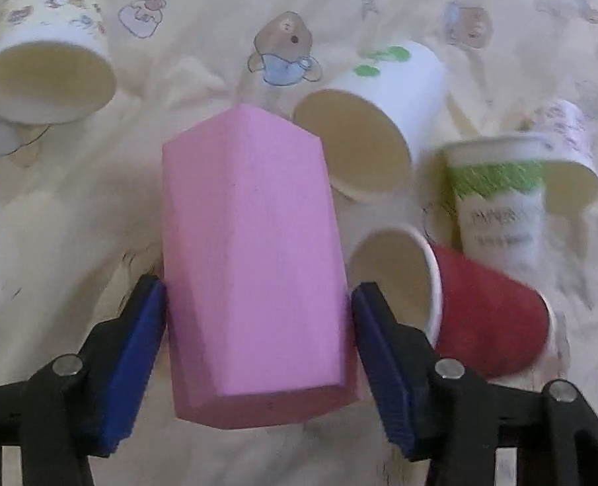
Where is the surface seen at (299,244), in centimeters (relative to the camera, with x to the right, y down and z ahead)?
(0.0, 0.1, 11.7)

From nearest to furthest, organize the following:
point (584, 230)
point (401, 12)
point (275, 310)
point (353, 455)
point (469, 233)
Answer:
1. point (275, 310)
2. point (353, 455)
3. point (469, 233)
4. point (401, 12)
5. point (584, 230)

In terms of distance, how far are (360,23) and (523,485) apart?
273 millimetres

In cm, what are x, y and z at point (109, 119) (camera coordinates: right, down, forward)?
(-10.1, -6.4, 19.4)

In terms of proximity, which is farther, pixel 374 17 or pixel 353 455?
pixel 374 17

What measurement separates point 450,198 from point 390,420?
0.204m

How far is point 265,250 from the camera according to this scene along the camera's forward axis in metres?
0.114

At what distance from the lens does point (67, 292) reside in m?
0.177

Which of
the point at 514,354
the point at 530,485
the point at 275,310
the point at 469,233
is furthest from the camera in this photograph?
the point at 469,233

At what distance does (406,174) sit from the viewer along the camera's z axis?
18.9 centimetres

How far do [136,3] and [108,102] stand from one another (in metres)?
0.075

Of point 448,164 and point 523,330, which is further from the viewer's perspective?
point 448,164

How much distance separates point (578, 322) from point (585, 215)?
3.73 inches

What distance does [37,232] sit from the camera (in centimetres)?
17.6

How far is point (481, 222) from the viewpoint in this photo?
0.751 ft

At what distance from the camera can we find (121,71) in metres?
0.197

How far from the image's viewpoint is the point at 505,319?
0.183m

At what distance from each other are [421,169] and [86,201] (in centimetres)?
20.1

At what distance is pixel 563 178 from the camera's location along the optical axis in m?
0.250

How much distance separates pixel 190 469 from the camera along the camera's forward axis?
17.6 centimetres

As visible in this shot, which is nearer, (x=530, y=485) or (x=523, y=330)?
(x=530, y=485)

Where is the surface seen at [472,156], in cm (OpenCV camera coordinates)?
(10.4, -4.8, 22.3)

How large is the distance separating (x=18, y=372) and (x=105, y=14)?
20.5cm
